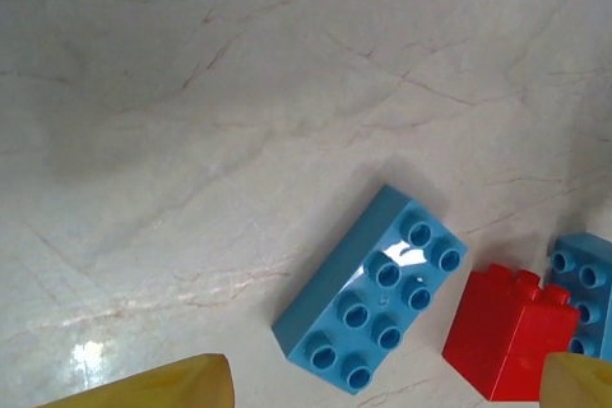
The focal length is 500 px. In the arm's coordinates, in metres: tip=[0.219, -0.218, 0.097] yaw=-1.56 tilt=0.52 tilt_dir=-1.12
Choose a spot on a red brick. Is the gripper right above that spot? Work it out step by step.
Red brick: pixel (506, 333)
Going straight down, the gripper lands at: (268, 249)
Gap right in the image ≈ 0.076 m
Gap up in the image ≈ -0.036 m
Image right, in the arm's axes = (cos(yaw), sin(yaw)) = (cos(-1.56), sin(-1.56)) = (0.011, -1.000)
Image up, in the arm's axes = (-sin(yaw), cos(yaw)) = (1.000, 0.011)
Move = gap right * image right + gap up * image up = 0.076 * (0.011, -1.000) + (-0.036) * (1.000, 0.011) = (-0.035, -0.076) m
New position = tip + move = (0.219, -0.218) + (-0.035, -0.076) = (0.184, -0.294) m
Length of the move = sqrt((-0.035)^2 + (-0.076)^2) = 0.084 m
Lined up (within 0.02 m)? 0.084 >= 0.02, so no
